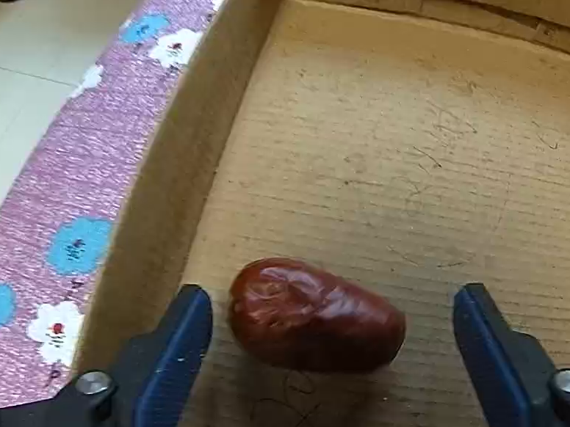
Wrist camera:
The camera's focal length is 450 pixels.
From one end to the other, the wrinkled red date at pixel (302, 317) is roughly 1.9 in.
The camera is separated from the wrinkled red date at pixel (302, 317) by 4.4 in.
